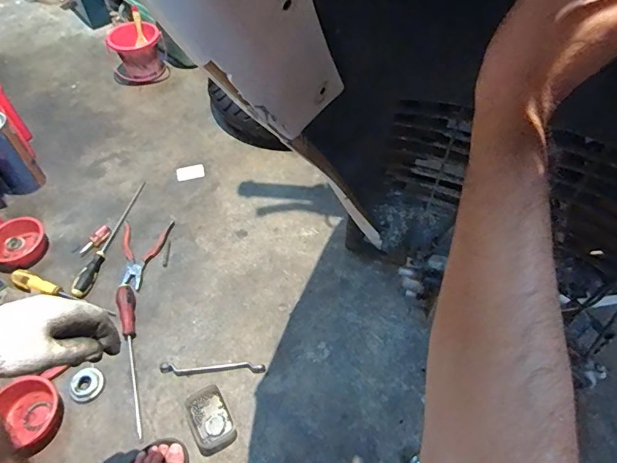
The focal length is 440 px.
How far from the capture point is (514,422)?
8.83 inches

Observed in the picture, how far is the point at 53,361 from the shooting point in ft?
1.357

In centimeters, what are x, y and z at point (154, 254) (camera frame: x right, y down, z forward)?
(-35.8, 5.3, 102.0)

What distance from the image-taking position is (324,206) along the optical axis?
110.4 centimetres

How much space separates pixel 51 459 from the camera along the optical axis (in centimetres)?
76.2

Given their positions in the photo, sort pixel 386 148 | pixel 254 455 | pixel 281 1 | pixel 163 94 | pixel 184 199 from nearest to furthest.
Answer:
pixel 281 1, pixel 386 148, pixel 254 455, pixel 184 199, pixel 163 94

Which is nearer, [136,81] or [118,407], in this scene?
[118,407]

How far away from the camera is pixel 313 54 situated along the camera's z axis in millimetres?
403

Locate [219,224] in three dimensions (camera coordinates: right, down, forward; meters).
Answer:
(-0.217, -0.017, 1.073)

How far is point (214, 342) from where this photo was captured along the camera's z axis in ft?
2.920

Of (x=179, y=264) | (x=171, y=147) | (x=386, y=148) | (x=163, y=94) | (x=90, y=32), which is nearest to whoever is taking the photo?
(x=386, y=148)

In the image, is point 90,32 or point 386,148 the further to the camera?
point 90,32

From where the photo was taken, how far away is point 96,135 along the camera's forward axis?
128.9 centimetres

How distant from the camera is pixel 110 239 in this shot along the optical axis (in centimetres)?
104.1

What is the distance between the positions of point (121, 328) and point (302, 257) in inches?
15.97

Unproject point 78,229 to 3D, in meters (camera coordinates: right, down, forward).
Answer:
(-0.564, -0.004, 1.078)

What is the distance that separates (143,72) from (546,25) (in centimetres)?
141.1

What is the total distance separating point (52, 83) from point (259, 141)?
0.797 meters

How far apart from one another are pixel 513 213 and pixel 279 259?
2.579 feet

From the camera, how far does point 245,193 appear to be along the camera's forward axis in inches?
44.85

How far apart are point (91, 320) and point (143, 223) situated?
66.0cm

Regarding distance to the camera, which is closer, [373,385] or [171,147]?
[373,385]

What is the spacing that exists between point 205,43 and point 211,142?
3.419 feet
